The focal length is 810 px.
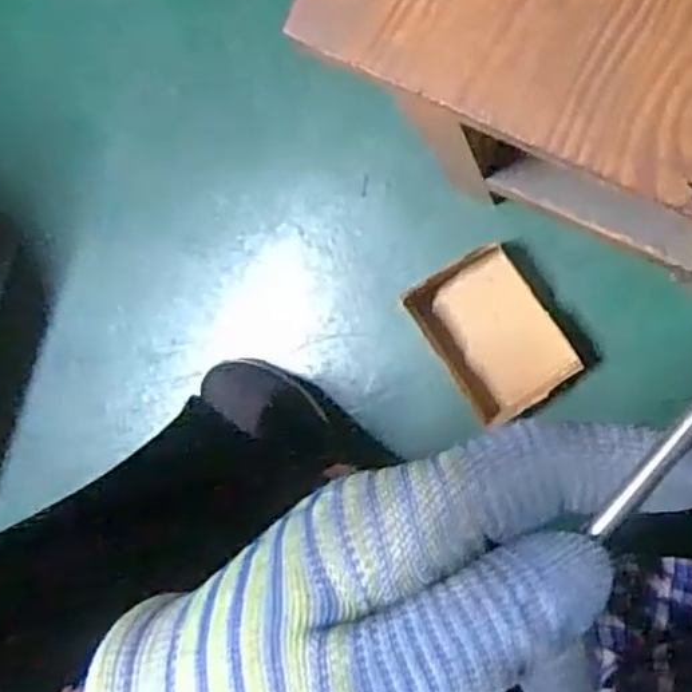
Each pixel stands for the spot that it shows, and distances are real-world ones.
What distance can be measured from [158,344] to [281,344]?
0.11m

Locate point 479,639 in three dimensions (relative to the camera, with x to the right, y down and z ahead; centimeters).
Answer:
(2.8, 5.9, 16.3)

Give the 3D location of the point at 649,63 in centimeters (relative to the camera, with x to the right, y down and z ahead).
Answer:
(12.2, -11.4, 30.8)

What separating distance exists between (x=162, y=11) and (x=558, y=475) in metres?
0.75

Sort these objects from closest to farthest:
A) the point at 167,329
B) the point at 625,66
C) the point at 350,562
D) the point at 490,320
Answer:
the point at 350,562
the point at 625,66
the point at 490,320
the point at 167,329

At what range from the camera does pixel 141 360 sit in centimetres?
79.7

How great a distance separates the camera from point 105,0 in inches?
31.85

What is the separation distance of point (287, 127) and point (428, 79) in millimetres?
461

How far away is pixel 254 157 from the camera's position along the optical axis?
78.0cm

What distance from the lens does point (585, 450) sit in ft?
0.59

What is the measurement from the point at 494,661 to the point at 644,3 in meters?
0.26

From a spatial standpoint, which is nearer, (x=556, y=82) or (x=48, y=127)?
(x=556, y=82)

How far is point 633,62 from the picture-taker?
310 millimetres

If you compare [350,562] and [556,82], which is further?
[556,82]

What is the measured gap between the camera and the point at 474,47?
1.077 ft

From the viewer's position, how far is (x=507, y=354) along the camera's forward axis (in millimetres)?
722

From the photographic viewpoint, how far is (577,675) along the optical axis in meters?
0.18

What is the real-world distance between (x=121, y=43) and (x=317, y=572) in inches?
29.56

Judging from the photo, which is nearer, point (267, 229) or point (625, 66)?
point (625, 66)

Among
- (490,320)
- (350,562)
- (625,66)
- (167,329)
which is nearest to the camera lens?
(350,562)

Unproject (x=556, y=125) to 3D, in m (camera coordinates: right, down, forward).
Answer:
(0.086, -0.090, 0.319)

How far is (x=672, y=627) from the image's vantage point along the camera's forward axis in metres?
0.53

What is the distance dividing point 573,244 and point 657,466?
0.55 meters
